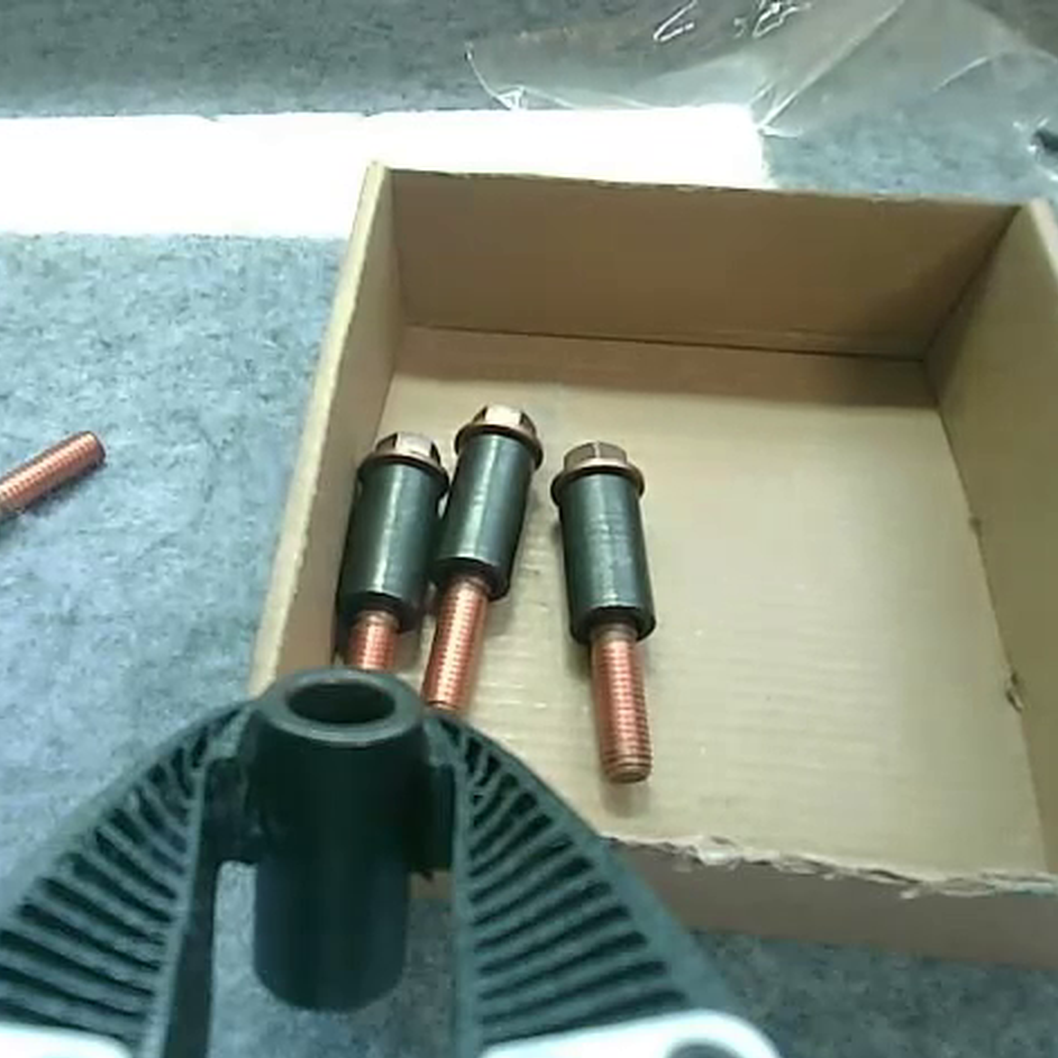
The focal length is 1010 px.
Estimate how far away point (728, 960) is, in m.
0.181
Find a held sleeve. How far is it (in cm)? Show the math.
Position in the image: (331, 865)
Edge pixels: (348, 670), (348, 1009)
Size in the image = 1009 - 670 = 339 px
True size ≈ 4.0 cm
Depth = focal length · true size / size in the image = 1010 · 4.0 / 339 = 11.9 cm
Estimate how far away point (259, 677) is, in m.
0.159
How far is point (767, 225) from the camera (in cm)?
23.6
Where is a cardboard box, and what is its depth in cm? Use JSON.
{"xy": [681, 270], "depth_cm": 24.9}
